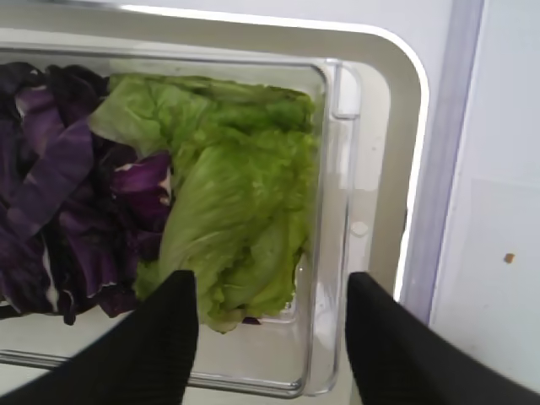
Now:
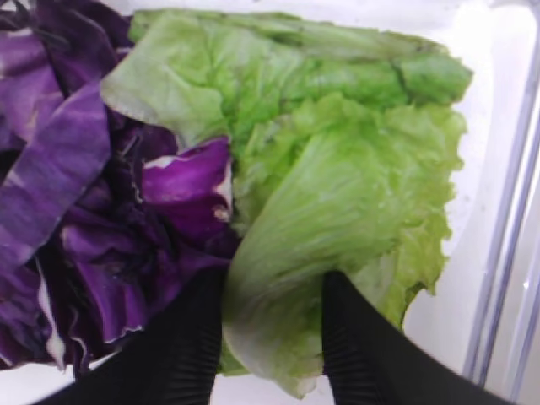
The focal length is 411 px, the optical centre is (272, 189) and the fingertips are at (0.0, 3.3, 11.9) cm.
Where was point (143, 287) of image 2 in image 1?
[115, 256]
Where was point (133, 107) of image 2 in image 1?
[108, 132]
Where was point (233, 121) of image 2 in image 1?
[170, 140]
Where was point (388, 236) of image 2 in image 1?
[266, 215]
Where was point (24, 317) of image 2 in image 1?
[31, 279]
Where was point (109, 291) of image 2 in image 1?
[90, 257]
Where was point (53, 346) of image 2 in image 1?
[50, 294]
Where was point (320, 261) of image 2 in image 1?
[220, 230]
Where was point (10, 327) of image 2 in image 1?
[20, 286]
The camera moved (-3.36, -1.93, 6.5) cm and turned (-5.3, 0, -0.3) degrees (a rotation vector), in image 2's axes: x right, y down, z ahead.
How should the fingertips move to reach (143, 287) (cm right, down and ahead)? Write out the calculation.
Match in image 1: (115, 256)
Lens distortion: small
With the camera's turn undone = (115, 256) rotated by (5.3, 0, 0.3) degrees = (116, 217)
Parallax in y = 217 − 287 = -70 px
Pixels from centre = 217 − 189 = 28 px
Depth = (focal length × move down − pixels from centre × move ahead) ÷ parallax = (411 × (-1.93) − 28 × 6.5) ÷ (-70) = (-793.23 − 182) ÷ (-70) = -975.23 ÷ (-70) = 13.9 cm
Right of the camera = (x − centre x) × depth ÷ focal length = (143 − 272) × 13.9 ÷ 411 = -4.4 cm
Down from the camera = (y − centre y) × depth ÷ focal length = (287 − 189) × 13.9 ÷ 411 = 3.3 cm
Offset = (right, down, depth) − fingertips = (-4.4, 3.3, 13.9) − (0.0, 3.3, 11.9) = (-4.4, 0.0, 2.0) cm
If I closed now, would that point be between the fingertips? no
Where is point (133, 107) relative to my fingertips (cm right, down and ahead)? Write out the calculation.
Match in image 1: (108, 132)
Lens distortion: small
With the camera's turn undone = (108, 132) rotated by (5.3, 0, 0.3) degrees = (106, 92)
Parallax in x = 106 − 133 = -27 px
Pixels from centre = 106 − 272 = -166 px
Depth = (focal length × move right − pixels from centre × move ahead) ÷ parallax = (411 × (-3.36) − (-166) × 6.5) ÷ (-27) = (-1380.96 − (-1079)) ÷ (-27) = -301.96 ÷ (-27) = 11.2 cm
Right of the camera = (x − centre x) × depth ÷ focal length = (133 − 272) × 11.2 ÷ 411 = -3.8 cm
Down from the camera = (y − centre y) × depth ÷ focal length = (107 − 189) × 11.2 ÷ 411 = -2.2 cm
Offset = (right, down, depth) − fingertips = (-3.8, -2.2, 11.2) − (0.0, 3.3, 11.9) = (-3.8, -5.5, -0.7) cm
If I closed now, would that point be between the fingertips? no
